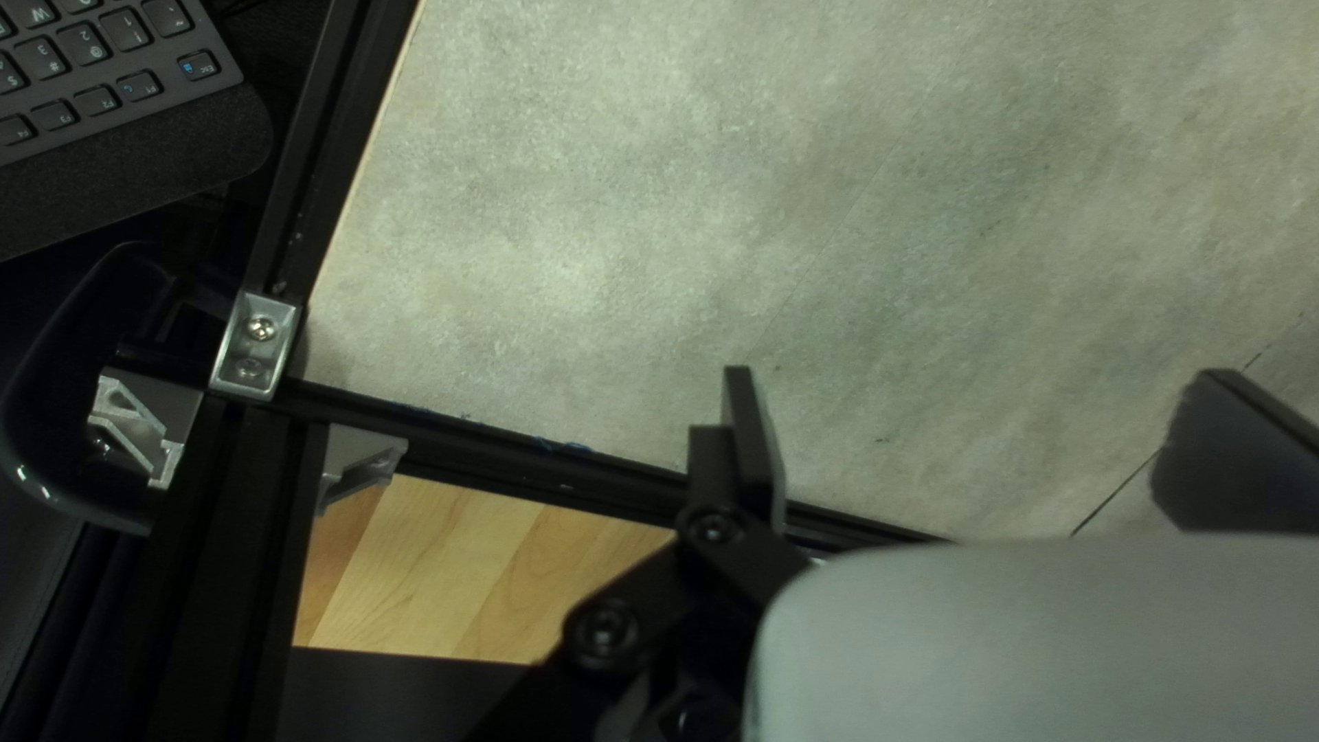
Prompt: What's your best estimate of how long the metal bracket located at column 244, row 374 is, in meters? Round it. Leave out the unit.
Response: 0.03

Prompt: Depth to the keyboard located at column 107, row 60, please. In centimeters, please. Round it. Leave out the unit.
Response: 33

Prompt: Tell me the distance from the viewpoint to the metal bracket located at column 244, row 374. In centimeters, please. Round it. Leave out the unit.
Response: 25

